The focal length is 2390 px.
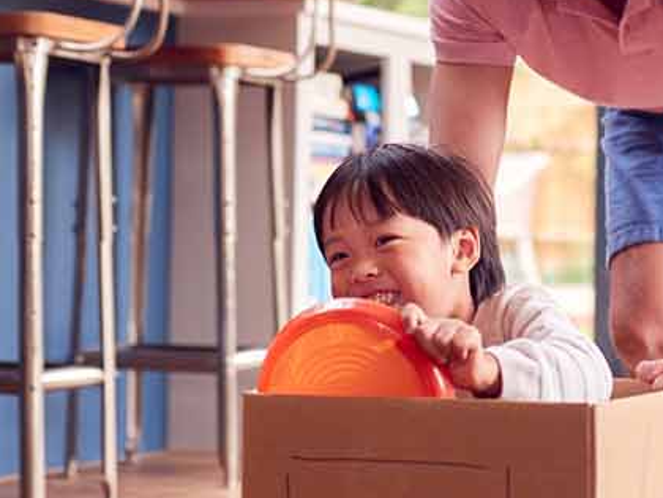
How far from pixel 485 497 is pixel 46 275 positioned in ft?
8.98

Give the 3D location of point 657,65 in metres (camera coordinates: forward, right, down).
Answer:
(2.31, 0.31, -0.18)

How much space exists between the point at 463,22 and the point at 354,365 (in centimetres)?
60

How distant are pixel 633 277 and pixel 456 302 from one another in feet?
2.56

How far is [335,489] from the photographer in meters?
1.65

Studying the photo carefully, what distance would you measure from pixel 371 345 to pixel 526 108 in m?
5.24

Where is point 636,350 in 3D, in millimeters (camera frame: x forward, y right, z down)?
(2660, 334, 111)

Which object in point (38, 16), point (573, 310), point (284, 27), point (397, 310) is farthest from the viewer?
point (573, 310)

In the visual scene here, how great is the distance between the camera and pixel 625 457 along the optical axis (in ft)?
5.42

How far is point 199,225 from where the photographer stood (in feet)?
15.1

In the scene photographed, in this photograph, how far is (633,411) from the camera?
1.65 m

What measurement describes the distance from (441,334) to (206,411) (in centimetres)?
300

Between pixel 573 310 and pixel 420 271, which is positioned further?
pixel 573 310

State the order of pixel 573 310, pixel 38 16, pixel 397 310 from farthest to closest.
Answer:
pixel 573 310
pixel 38 16
pixel 397 310

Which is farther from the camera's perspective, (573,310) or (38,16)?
(573,310)

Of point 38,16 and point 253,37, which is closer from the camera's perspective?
point 38,16

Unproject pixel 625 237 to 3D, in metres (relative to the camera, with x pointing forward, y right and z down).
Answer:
(2.71, 0.33, -0.01)

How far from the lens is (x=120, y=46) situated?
12.3 feet

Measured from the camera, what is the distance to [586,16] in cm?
219

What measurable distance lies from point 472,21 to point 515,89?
15.0 feet

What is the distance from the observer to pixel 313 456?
1.65 meters

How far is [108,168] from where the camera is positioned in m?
3.66

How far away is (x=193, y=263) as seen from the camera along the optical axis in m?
4.62
